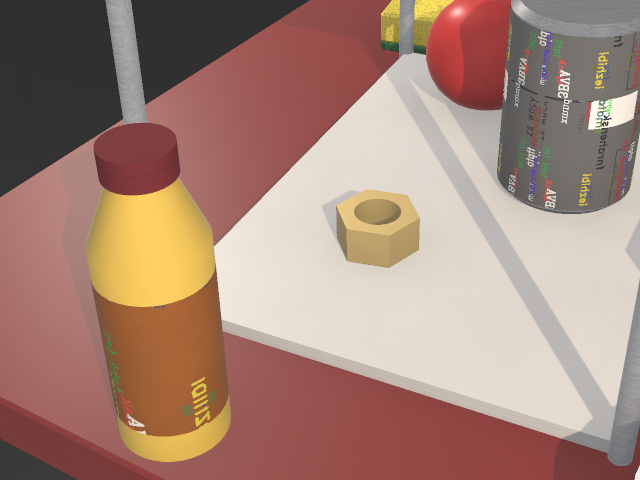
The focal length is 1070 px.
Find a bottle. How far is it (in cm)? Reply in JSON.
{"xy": [157, 298], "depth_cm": 39.7}
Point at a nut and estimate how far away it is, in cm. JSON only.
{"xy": [377, 238], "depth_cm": 53.3}
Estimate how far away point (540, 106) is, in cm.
54.4
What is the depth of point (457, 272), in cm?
53.7
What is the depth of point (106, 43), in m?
2.922
